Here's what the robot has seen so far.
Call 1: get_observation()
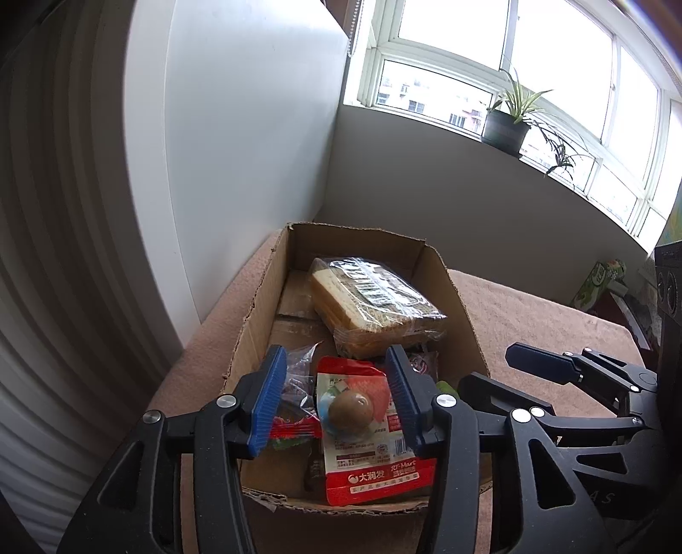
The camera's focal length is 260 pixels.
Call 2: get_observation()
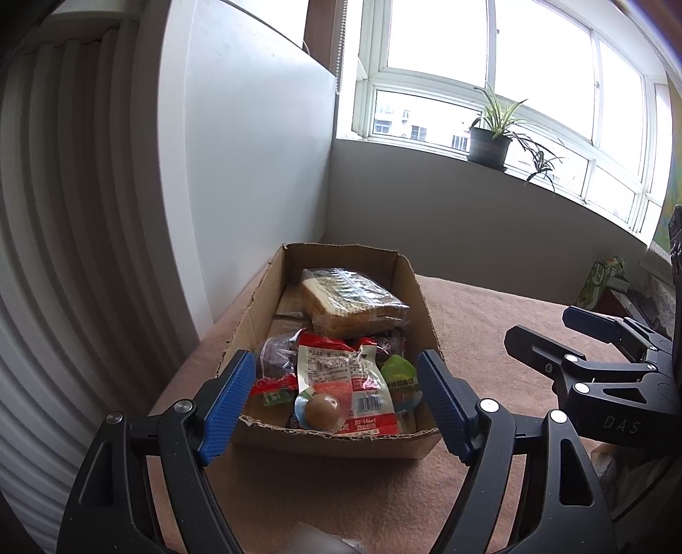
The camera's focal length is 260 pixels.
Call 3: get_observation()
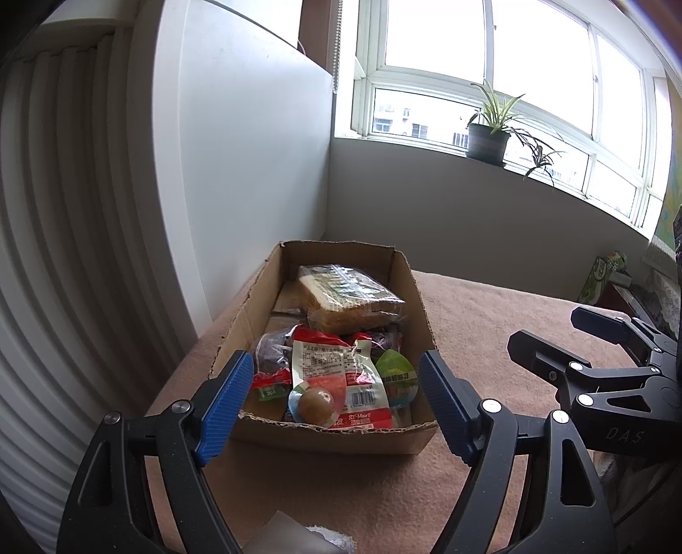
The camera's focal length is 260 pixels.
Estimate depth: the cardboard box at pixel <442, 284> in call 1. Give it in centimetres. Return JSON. {"answer_cm": 24.8}
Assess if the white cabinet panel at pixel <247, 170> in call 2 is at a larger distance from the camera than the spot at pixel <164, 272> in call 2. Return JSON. {"answer": true}
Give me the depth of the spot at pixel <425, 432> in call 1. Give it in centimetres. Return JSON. {"answer_cm": 6.6}
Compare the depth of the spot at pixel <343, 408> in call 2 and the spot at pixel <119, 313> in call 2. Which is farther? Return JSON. {"answer": "spot at pixel <119, 313> in call 2"}
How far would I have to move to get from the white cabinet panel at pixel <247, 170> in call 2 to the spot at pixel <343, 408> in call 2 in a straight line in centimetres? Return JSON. {"answer_cm": 30.8}
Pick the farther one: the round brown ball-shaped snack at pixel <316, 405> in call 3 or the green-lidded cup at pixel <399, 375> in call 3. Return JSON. {"answer": "green-lidded cup"}
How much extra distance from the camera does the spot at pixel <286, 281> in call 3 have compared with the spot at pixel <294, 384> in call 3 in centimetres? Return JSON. {"answer_cm": 17.5}
